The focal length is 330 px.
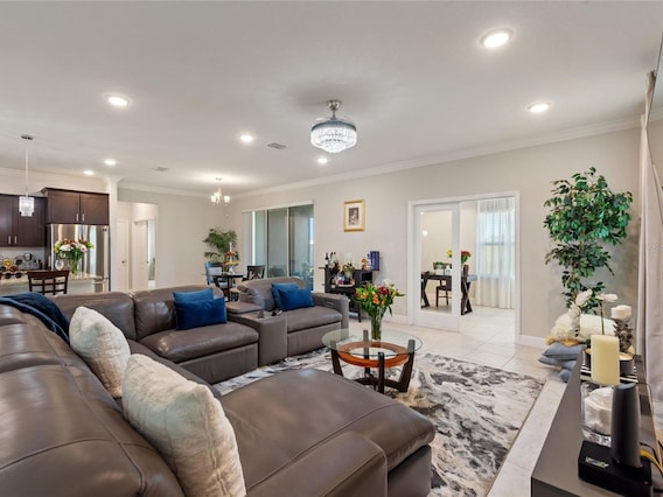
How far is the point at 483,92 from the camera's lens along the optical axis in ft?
10.1

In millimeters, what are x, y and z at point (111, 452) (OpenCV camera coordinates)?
(-453, 419, 659)

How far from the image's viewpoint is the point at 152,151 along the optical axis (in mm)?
4746

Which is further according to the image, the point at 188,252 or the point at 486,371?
the point at 188,252

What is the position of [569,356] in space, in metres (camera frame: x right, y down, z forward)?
(2.37, 1.08, 3.43)

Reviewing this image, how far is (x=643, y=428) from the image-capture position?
55.8 inches

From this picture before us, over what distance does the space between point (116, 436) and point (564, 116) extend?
459cm

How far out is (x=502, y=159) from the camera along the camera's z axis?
462 centimetres

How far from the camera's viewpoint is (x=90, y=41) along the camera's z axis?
2193mm

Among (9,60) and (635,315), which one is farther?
(635,315)

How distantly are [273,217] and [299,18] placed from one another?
6.12 metres

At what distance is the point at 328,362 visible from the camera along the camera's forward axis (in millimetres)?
3684

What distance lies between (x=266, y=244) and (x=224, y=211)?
1.71 metres

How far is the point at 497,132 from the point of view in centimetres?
414

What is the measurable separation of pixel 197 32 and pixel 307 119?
63.3 inches

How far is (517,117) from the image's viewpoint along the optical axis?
369 centimetres

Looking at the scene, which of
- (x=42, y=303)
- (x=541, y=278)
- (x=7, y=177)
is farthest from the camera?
(x=7, y=177)

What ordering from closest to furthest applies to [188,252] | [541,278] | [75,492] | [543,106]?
[75,492]
[543,106]
[541,278]
[188,252]

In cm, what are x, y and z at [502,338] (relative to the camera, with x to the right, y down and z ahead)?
(239, 127, 476)

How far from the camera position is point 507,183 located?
4.57 metres

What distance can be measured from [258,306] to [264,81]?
2.45 m

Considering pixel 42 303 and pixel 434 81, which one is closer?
pixel 42 303

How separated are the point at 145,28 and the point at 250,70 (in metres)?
0.77
